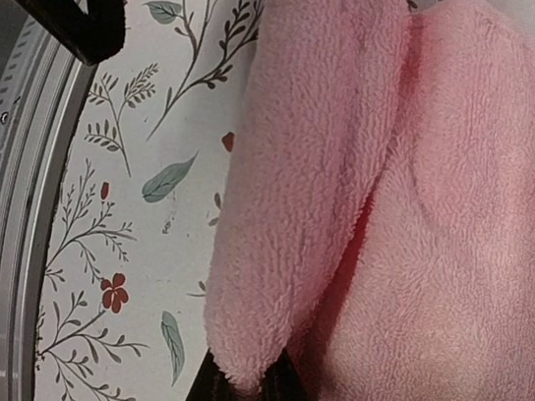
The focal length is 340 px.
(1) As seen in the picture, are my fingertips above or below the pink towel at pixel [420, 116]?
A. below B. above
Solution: A.
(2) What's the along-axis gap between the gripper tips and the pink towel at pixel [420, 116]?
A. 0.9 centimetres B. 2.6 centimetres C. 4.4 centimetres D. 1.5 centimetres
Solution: B.
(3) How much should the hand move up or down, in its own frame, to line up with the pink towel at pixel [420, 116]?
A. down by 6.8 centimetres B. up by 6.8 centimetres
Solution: B.
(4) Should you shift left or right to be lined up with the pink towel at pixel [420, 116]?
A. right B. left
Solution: A.
